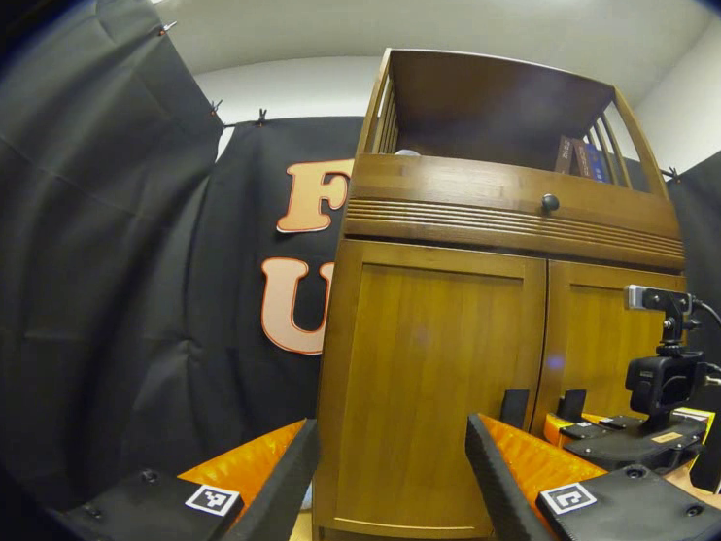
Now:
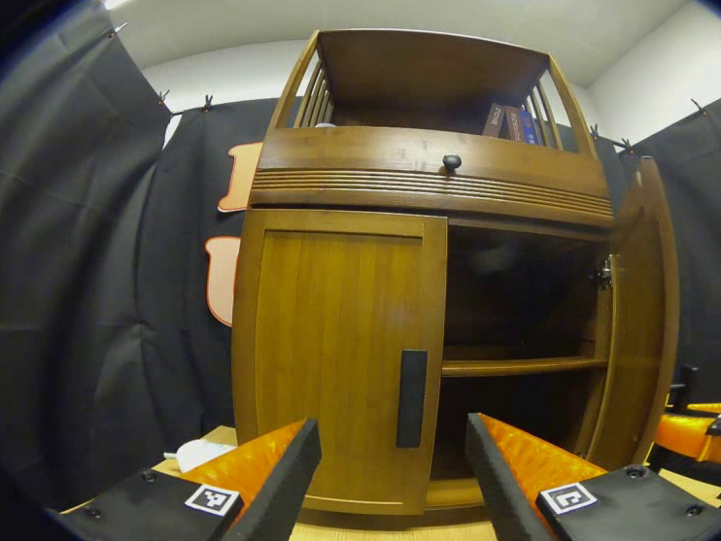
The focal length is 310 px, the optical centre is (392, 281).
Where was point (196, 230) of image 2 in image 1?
[252, 249]
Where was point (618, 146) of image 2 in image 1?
[666, 175]
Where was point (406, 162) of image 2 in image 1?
[503, 200]
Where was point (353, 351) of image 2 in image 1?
[450, 390]
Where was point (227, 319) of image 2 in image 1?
[283, 342]
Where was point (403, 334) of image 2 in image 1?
[501, 374]
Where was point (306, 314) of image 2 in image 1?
[406, 352]
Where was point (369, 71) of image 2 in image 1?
[439, 96]
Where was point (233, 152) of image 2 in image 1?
[292, 170]
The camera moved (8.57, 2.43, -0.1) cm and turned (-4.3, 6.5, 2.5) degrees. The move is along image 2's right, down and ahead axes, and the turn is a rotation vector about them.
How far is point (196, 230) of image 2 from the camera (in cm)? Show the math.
In image 1: (252, 249)
Lens distortion: too large to triangulate
Depth by eye ≈ 87.2 cm
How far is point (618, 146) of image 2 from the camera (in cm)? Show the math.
In image 1: (666, 175)
Lens distortion: too large to triangulate
Depth by eye ≈ 102.4 cm
